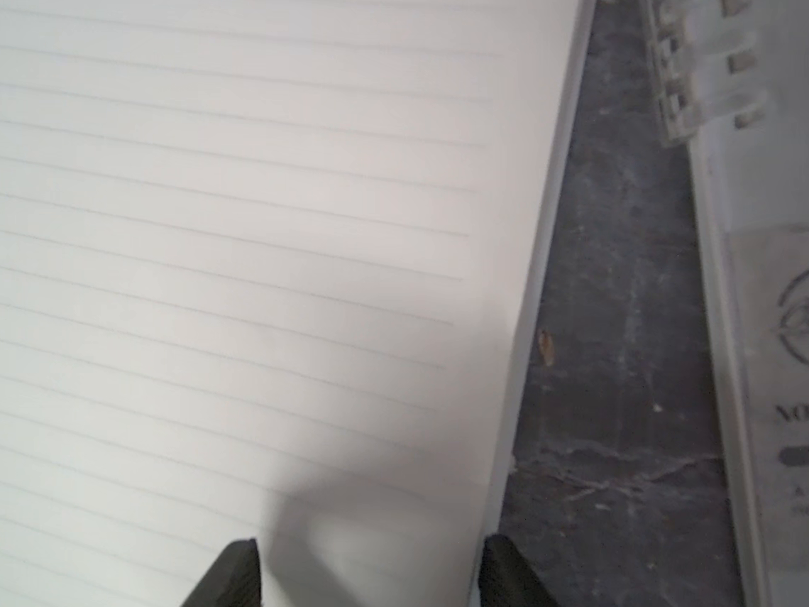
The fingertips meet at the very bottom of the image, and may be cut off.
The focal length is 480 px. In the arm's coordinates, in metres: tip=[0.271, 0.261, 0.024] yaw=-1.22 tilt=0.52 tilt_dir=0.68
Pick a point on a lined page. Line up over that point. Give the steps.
Lined page: at (192, 139)
Going straight down, the gripper lands at: (382, 550)
Offset right in the image ≈ -0.045 m
Offset up in the image ≈ 0.088 m
Image right, in the arm's axes = (cos(yaw), sin(yaw)) = (cos(-1.22), sin(-1.22)) = (0.344, -0.939)
Image up, in the arm's axes = (-sin(yaw), cos(yaw)) = (0.939, 0.344)
Move = offset right × image right + offset up × image up = -0.045 × (0.344, -0.939) + 0.088 × (0.939, 0.344) = (0.067, 0.073) m
Goal = tip + move = (0.271, 0.261) + (0.067, 0.073) = (0.338, 0.334) m
Length of the move = √(0.067² + 0.073²) = 0.099 m
Lined up before moving (within 0.02 m)? 0.099 ≥ 0.02, so no
